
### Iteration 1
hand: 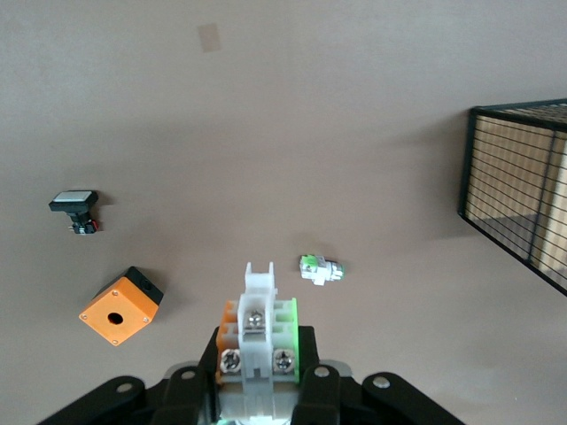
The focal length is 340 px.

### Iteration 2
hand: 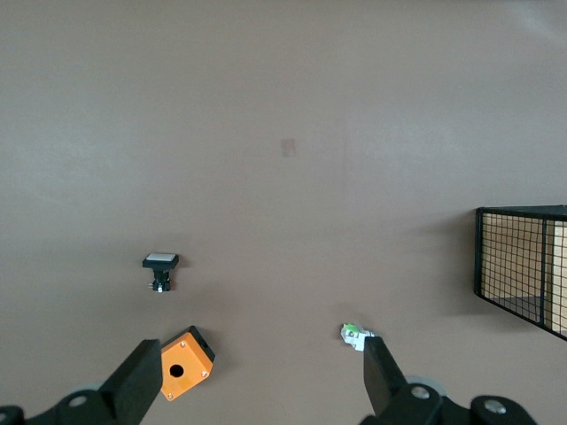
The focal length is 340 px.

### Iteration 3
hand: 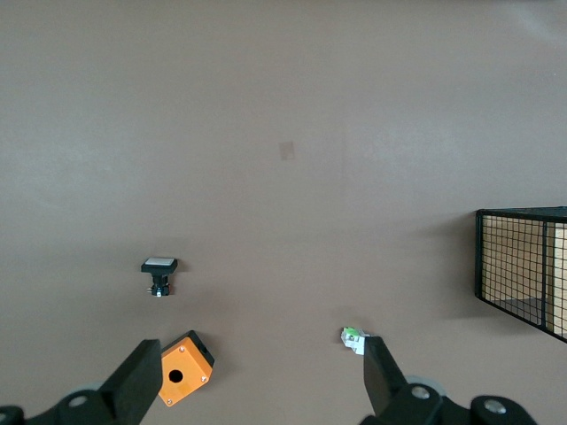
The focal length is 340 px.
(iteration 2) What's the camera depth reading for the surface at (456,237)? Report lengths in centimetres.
About 60.2 cm.
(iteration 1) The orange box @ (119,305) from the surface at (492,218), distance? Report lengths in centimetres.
About 51.6 cm.
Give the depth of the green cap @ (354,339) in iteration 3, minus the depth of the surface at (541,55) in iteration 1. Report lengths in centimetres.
13.6 cm.
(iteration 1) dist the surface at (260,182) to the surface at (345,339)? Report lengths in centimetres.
About 31.8 cm.
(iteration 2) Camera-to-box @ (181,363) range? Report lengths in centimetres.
About 53.2 cm.
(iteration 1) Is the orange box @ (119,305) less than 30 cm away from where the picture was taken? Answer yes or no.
No.
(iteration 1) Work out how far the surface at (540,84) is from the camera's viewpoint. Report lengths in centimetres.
About 44.5 cm.
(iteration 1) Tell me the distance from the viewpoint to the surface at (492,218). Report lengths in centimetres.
About 43.7 cm.
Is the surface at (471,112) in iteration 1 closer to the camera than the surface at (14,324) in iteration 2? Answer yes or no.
Yes.
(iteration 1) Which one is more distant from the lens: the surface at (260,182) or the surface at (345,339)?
The surface at (345,339).
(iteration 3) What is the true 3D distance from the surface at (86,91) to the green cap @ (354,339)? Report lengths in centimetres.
About 59.8 cm.
